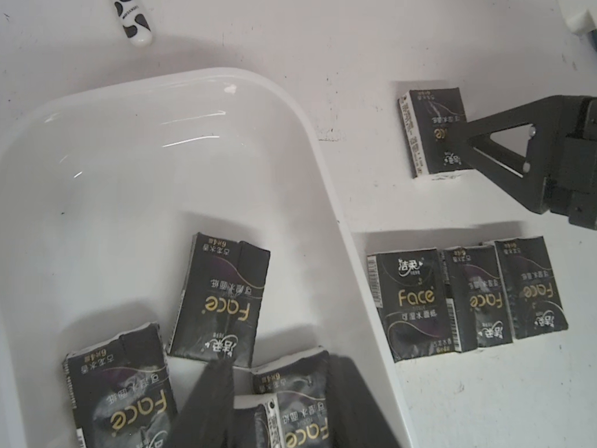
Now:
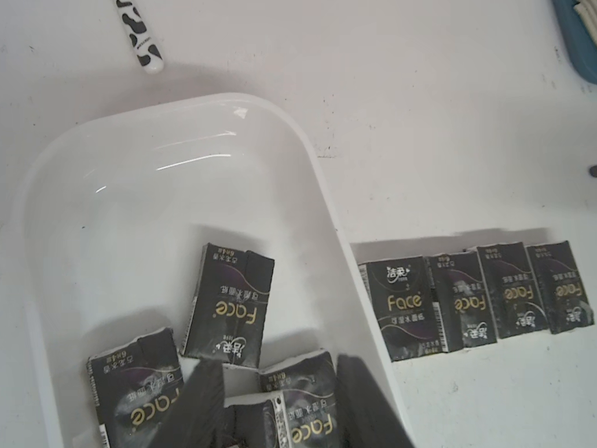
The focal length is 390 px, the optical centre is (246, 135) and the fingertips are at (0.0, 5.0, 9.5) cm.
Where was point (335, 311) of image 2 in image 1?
[334, 307]
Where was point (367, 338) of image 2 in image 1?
[368, 337]
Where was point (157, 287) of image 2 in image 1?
[144, 279]
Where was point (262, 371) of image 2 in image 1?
[254, 371]
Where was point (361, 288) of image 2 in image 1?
[363, 283]
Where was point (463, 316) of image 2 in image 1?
[478, 314]
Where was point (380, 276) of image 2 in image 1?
[391, 268]
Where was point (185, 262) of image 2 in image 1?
[174, 253]
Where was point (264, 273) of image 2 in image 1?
[258, 265]
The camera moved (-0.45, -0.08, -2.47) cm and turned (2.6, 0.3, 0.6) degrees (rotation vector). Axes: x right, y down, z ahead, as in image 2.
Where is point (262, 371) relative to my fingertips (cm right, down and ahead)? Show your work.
In image 1: (254, 371)
Lens distortion: small
Corrected for the turn = (254, 371) rotated by (-2.6, -0.3, -0.6) degrees = (255, 396)
Shift in y = 396 − 371 = 25 px
Pixels from centre = 396 − 135 = 261 px
Depth = (focal length × move down − pixels from centre × move ahead) / shift = (390 × (-0.08) − 261 × (-2.47)) / 25 = (-31.2 − (-644.67)) / 25 = 613.47 / 25 = 24.5 cm
Right of the camera ≈ 0.9 cm
Down from the camera ≈ 13.8 cm
From the fingertips = (right, down, depth) − fingertips = (0.9, 13.8, 24.5) − (0.0, 5.0, 9.5) = (0.9, 8.8, 15.0) cm
Is that point where the fingertips would close? no
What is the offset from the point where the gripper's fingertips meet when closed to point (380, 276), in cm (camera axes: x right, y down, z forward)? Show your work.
In image 1: (391, 268)
Lens distortion: small, but non-square pixels can throw off triangulation
Depth ≈ 27.8 cm
Right of the camera ≈ 9.5 cm
Down from the camera ≈ 9.4 cm
From the fingertips = (right, down, depth) − fingertips = (9.5, 9.4, 27.8) − (0.0, 5.0, 9.5) = (9.5, 4.4, 18.3) cm
Is that point where the fingertips would close? no
